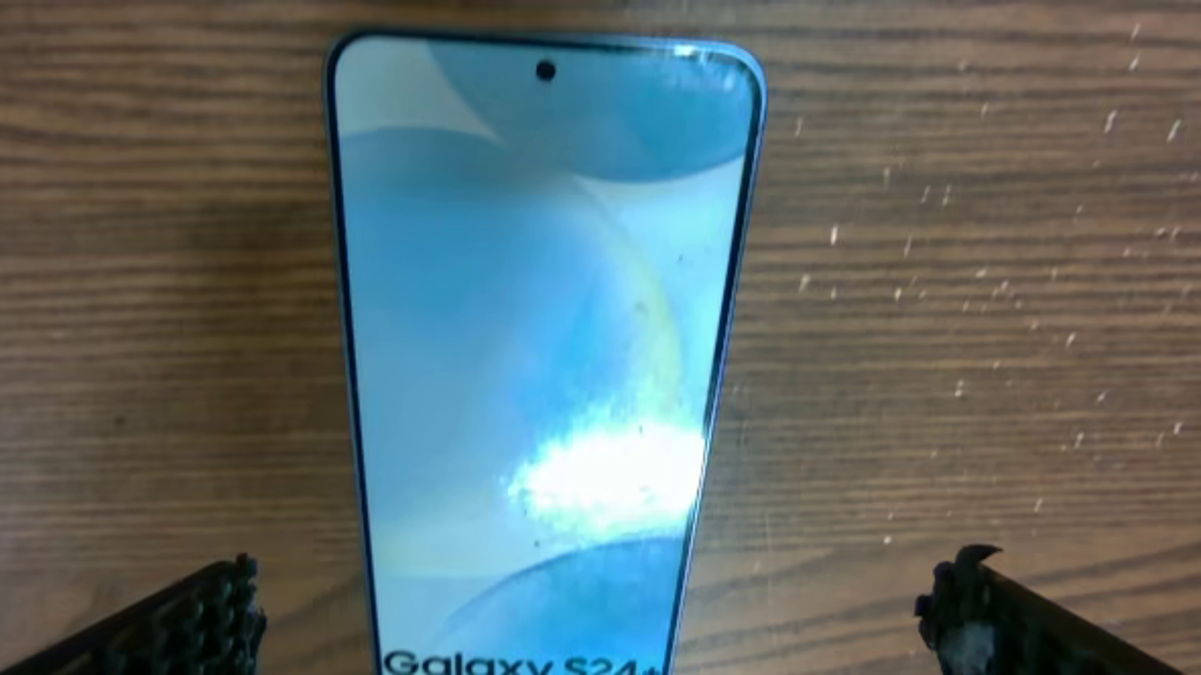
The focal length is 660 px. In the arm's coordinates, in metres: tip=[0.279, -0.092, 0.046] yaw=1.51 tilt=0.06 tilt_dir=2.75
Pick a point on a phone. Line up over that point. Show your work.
Phone: at (547, 155)
Where the gripper would land: (566, 441)
Gap right in the image ≈ -0.003 m
Gap up in the image ≈ 0.057 m
Image right, in the arm's axes = (cos(yaw), sin(yaw)) = (cos(1.51), sin(1.51)) = (0.061, 0.998)
Image up, in the arm's axes = (-sin(yaw), cos(yaw)) = (-0.998, 0.061)
Move = gap right × image right + gap up × image up = -0.003 × (0.061, 0.998) + 0.057 × (-0.998, 0.061) = (-0.057, 0.000) m
New position = tip + move = (0.279, -0.092) + (-0.057, 0.000) = (0.222, -0.092) m
Length of the move = √((-0.057)² + 0.000²) = 0.057 m
Lined up already (within 0.02 m)? 0.057 ≥ 0.02, so no
